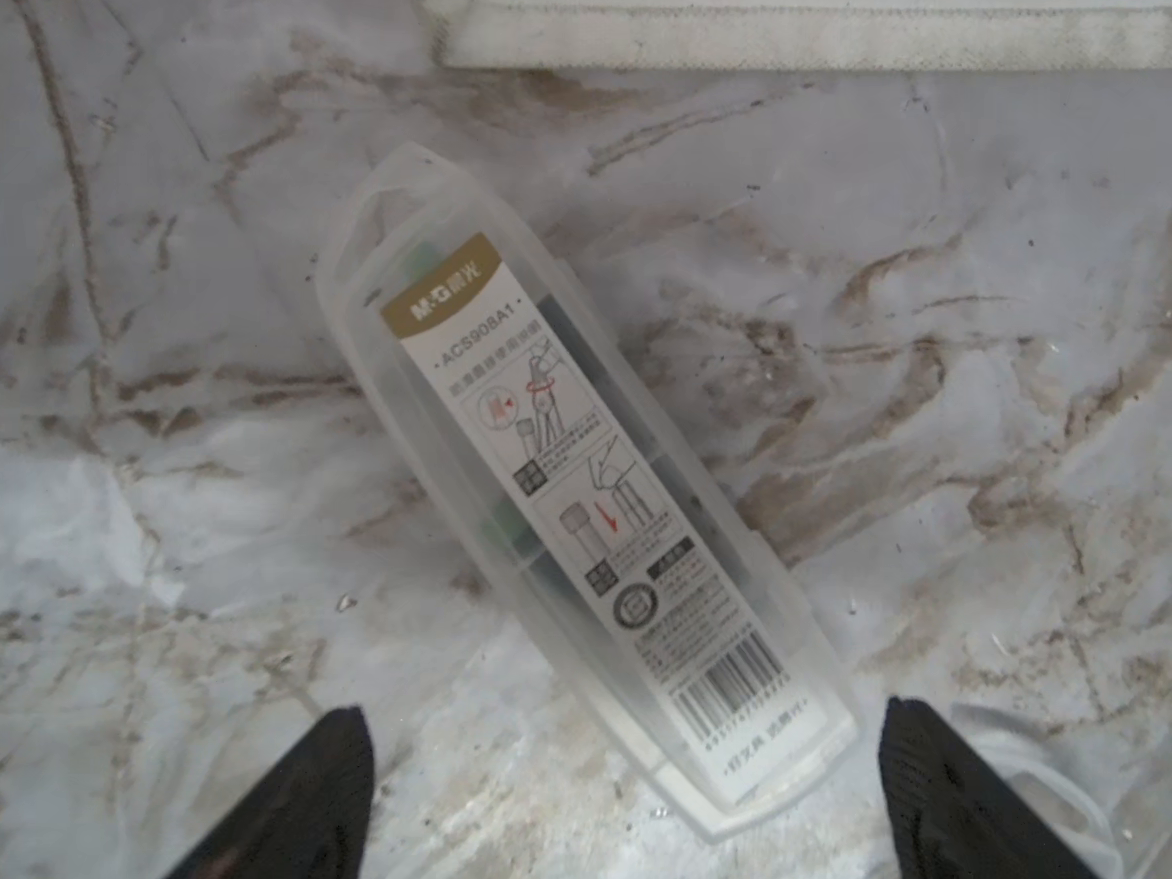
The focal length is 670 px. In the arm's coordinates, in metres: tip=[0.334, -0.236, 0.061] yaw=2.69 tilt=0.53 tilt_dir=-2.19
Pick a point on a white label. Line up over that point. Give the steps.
White label: at (527, 407)
Spot straight below the gripper: (616, 649)
Error right in the picture ≈ -0.017 m
Error up in the picture ≈ 0.043 m
Picture right, in the arm's axes = (cos(yaw), sin(yaw)) = (cos(2.69), sin(2.69)) = (-0.900, 0.436)
Picture up, in the arm's axes = (-sin(yaw), cos(yaw)) = (-0.436, -0.900)
Move = error right * picture right + error up * picture up = -0.017 * (-0.900, 0.436) + 0.043 * (-0.436, -0.900) = (-0.003, -0.046) m
New position = tip + move = (0.334, -0.236) + (-0.003, -0.046) = (0.331, -0.282) m
Distance to move = sqrt((-0.003)^2 + (-0.046)^2) = 0.046 m
Lined up before moving (within 0.02 m)? 0.046 >= 0.02, so no
